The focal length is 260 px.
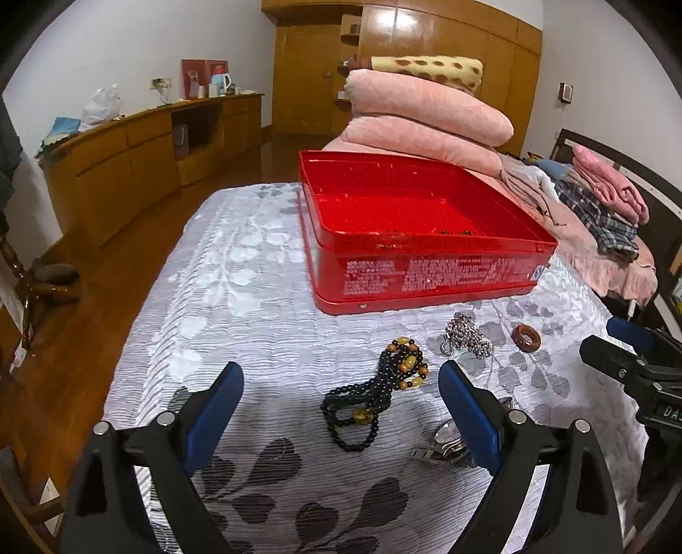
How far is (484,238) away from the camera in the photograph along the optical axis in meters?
0.169

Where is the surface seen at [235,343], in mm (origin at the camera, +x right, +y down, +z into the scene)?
(-71, 35, 164)

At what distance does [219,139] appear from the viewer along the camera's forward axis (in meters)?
1.727

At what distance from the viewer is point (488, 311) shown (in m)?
0.211

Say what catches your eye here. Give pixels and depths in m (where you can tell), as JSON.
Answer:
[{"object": "tall wooden wardrobe", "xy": [426, 51]}, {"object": "shiny wood floor", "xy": [85, 341]}, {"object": "silver chain", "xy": [464, 336]}, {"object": "black bead bracelet", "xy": [371, 396]}, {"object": "long wooden cabinet", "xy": [141, 153], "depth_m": 0.994}]

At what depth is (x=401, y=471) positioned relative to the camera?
0.367 feet

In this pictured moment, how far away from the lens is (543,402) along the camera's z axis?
0.464 feet

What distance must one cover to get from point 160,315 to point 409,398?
19.0 centimetres

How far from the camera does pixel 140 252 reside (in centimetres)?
98.5

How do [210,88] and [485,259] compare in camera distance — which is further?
[210,88]

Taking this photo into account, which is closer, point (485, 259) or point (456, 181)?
point (485, 259)

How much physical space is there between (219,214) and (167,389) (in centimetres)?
23.0

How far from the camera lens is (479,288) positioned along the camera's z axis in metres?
0.208

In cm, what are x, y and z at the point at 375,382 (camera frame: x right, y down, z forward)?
(1.9, 5.2, 14.3)

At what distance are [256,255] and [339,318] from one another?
0.342 feet

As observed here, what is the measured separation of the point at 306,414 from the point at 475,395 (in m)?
0.092

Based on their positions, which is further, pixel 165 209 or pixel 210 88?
pixel 210 88

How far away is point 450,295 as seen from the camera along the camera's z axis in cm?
20.4
